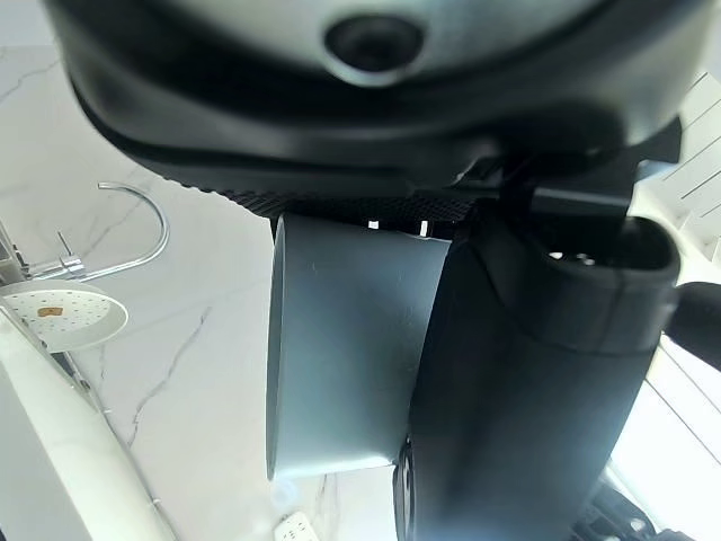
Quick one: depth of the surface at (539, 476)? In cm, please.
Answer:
6.5
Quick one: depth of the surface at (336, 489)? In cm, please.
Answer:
72.4
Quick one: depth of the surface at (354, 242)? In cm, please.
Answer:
9.1
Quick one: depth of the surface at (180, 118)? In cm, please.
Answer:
4.9
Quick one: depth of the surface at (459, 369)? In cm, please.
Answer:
6.6
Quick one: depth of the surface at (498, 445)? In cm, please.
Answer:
6.5
